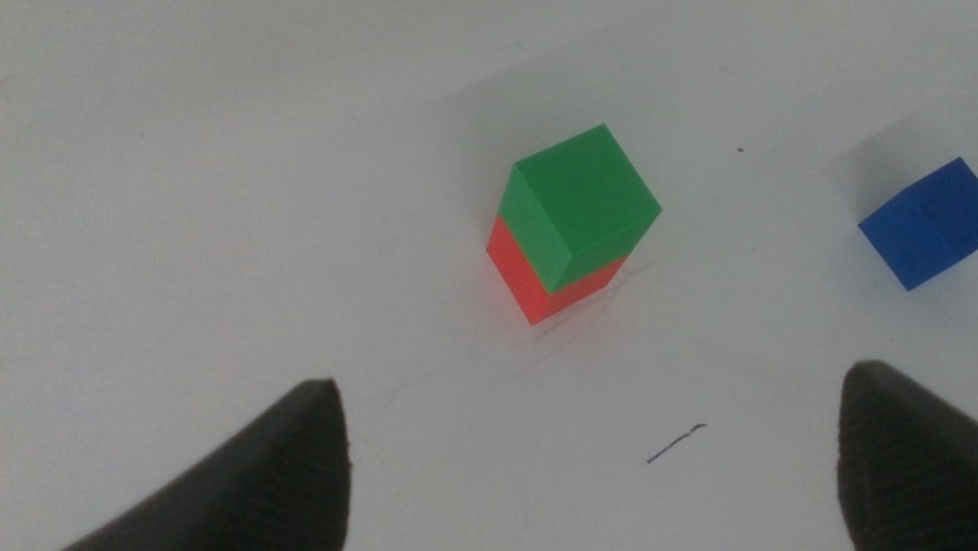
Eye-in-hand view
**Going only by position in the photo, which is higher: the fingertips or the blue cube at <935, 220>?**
the blue cube at <935, 220>

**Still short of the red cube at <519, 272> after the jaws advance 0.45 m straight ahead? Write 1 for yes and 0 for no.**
0

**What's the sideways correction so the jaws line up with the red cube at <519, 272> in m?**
0.03 m to the left

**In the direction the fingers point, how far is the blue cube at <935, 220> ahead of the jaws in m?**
0.32 m

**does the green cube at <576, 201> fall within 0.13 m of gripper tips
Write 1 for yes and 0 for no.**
0

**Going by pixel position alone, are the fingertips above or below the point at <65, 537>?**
above

